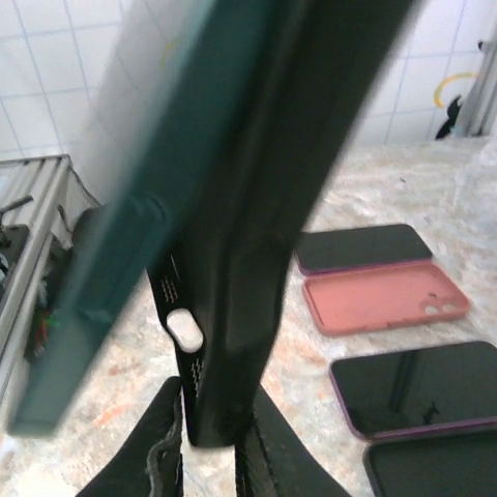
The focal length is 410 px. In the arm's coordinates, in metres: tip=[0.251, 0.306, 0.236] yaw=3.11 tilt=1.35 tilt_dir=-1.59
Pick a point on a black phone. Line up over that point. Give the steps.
Black phone: at (483, 463)
Going straight down, the gripper lands at: (211, 397)
Offset right in the image ≈ 0.179 m
Offset up in the image ≈ 0.076 m (as if seen from straight overhead; perspective puts the point's pixel below the landing spot)
Image right, in the arm's axes = (cos(yaw), sin(yaw)) = (cos(3.11), sin(3.11)) = (-1.000, 0.032)
Image up, in the arm's axes = (-sin(yaw), cos(yaw)) = (-0.032, -1.000)
Move = offset right · image right + offset up · image up = 0.179 · (-1.000, 0.032) + 0.076 · (-0.032, -1.000) = (-0.181, -0.070) m
Target = tip + move = (0.251, 0.306) + (-0.181, -0.070) = (0.070, 0.236) m
Length of the move = √((-0.181)² + (-0.070)²) = 0.194 m
Lined up to begin with (within 0.02 m)? 0.194 ≥ 0.02, so no
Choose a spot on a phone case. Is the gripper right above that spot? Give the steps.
Phone case: at (396, 295)
Going straight down, the gripper lands at: (211, 397)
Offset right in the image ≈ 0.175 m
Offset up in the image ≈ 0.238 m
Image right, in the arm's axes = (cos(yaw), sin(yaw)) = (cos(3.11), sin(3.11)) = (-1.000, 0.032)
Image up, in the arm's axes = (-sin(yaw), cos(yaw)) = (-0.032, -1.000)
Move = offset right · image right + offset up · image up = 0.175 · (-1.000, 0.032) + 0.238 · (-0.032, -1.000) = (-0.183, -0.232) m
Target = tip + move = (0.251, 0.306) + (-0.183, -0.232) = (0.068, 0.074) m
Length of the move = √((-0.183)² + (-0.232)²) = 0.295 m
Lined up (within 0.02 m)? 0.295 ≥ 0.02, so no
